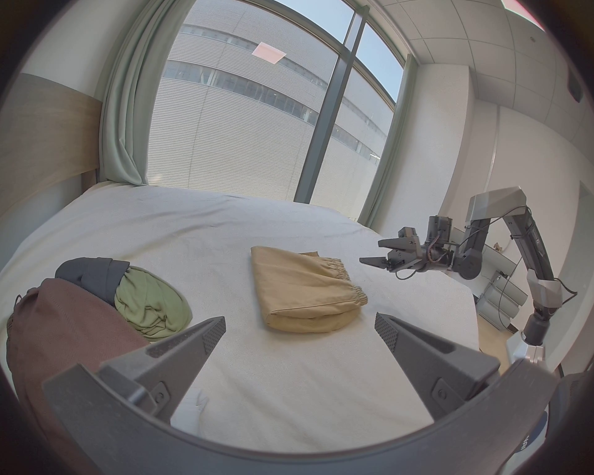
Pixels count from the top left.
Input: Which is the more faraway one, the surface at <189, 186> or the surface at <404, 214>?
Output: the surface at <404, 214>
Input: Which is the more faraway one, the surface at <310, 119> or the surface at <202, 176>?
Output: the surface at <310, 119>
Input: Which is the more faraway one, the surface at <171, 121> or the surface at <291, 140>?
Output: the surface at <291, 140>
Input: Range to the surface at <252, 104> in millimetres?
Output: 955 mm
Input: What's the straight distance from the surface at <404, 214> over to the surface at <171, 121> in millimetres?
Output: 2387 mm
Input: how far between the surface at <310, 119> and the surface at <291, 140>
(Unit: millimetres)
Output: 287 mm
Input: Based on this photo, what's the distance between the surface at <189, 186> and the surface at <252, 104> in millimetres?
Output: 761 mm
